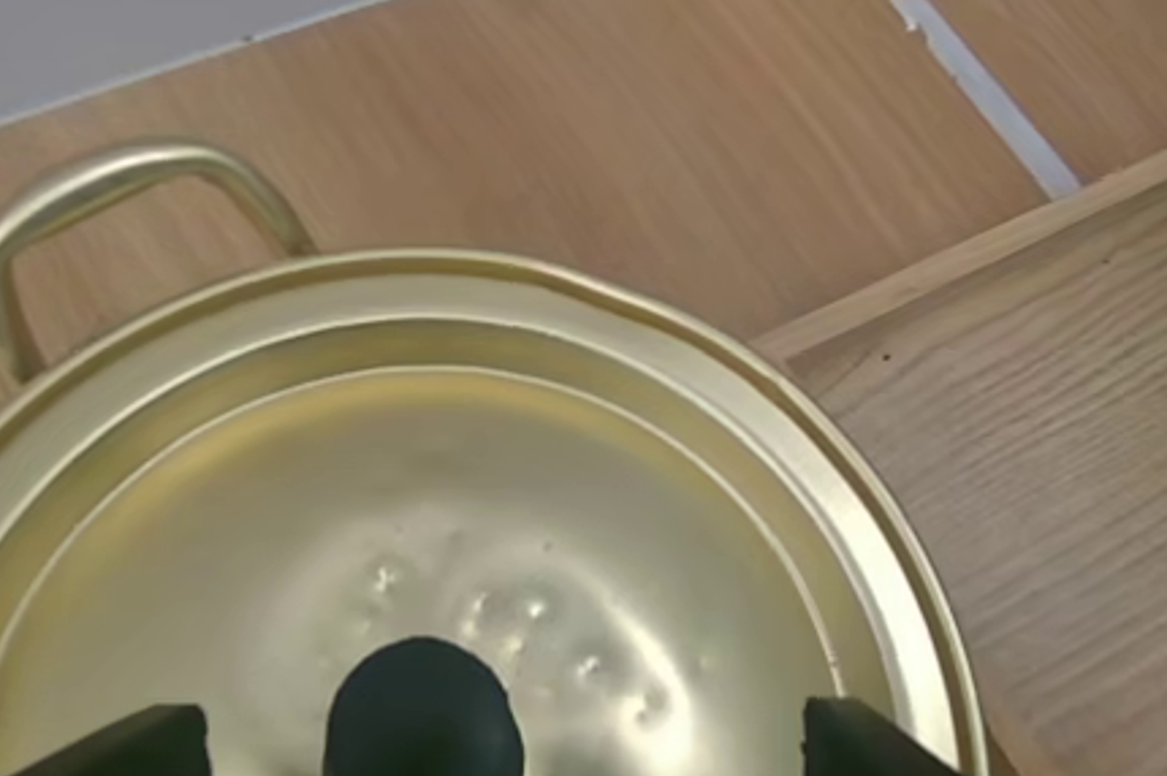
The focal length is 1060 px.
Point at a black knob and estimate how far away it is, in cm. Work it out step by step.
Location: (424, 747)
Edge pixels: (324, 750), (522, 750)
Size in pixels = 522 - 324 = 198 px
True size: about 2.4 cm
Depth = focal length * true size / size in pixels = 1060 * 2.4 / 198 = 12.8 cm
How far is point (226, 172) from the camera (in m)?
0.171
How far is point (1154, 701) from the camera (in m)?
0.242
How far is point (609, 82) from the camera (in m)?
0.298
